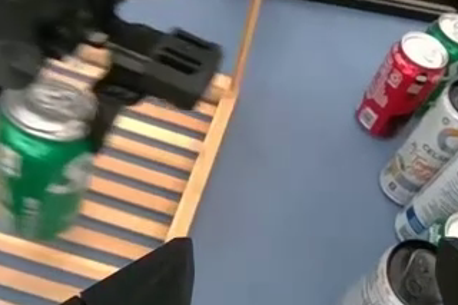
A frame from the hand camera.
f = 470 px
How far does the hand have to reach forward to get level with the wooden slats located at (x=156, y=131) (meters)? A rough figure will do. 0.39 m.
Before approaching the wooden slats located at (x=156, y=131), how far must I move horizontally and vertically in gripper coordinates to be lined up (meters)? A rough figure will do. Left by 0.14 m, then down by 0.07 m.
